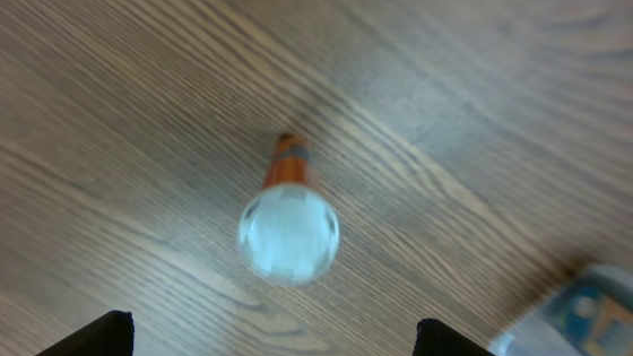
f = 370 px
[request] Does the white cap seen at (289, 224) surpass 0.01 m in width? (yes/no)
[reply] Yes.
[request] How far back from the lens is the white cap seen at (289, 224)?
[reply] Somewhere near 0.119 m.
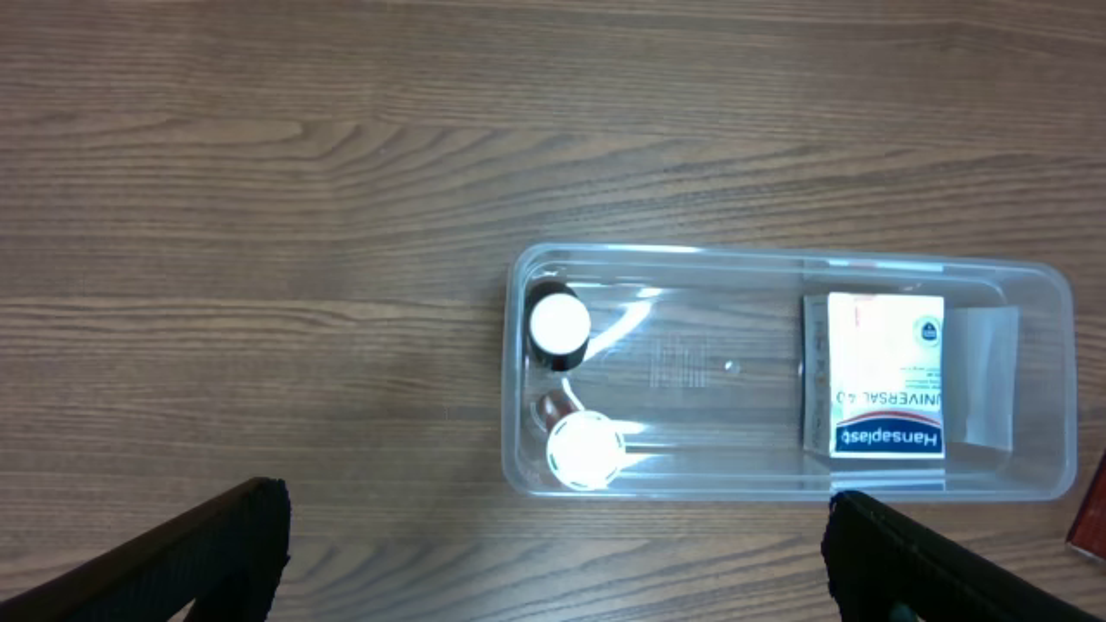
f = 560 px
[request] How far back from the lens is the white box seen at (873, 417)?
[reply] Somewhere near 0.355 m.
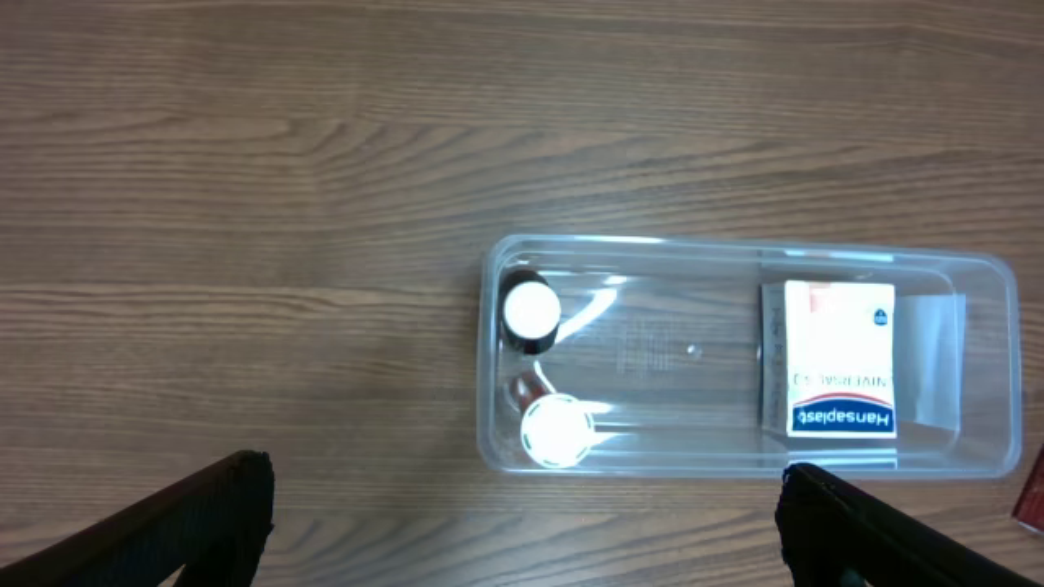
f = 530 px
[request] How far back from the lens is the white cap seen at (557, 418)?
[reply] Somewhere near 0.243 m.
